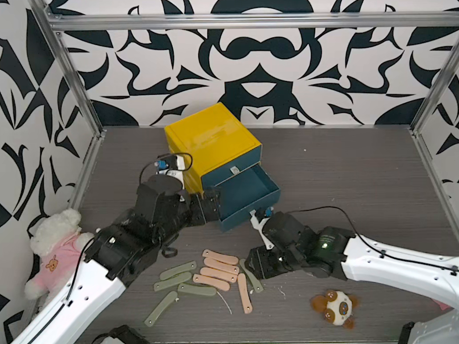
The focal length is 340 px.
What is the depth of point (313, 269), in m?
0.580
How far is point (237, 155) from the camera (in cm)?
86.2
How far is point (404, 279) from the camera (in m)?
0.493
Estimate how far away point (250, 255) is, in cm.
73.8
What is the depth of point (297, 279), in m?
0.888
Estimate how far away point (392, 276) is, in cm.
50.5
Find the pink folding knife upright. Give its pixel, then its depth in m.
(246, 301), 0.844 m
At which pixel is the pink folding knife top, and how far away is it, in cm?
(218, 255), 91.7 cm
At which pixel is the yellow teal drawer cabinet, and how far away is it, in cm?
(226, 158), 85.5 cm
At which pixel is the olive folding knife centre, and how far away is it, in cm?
(194, 289), 86.4 cm
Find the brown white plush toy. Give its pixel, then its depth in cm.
(337, 307), 80.7 cm
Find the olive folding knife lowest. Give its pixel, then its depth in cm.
(164, 303), 84.0 cm
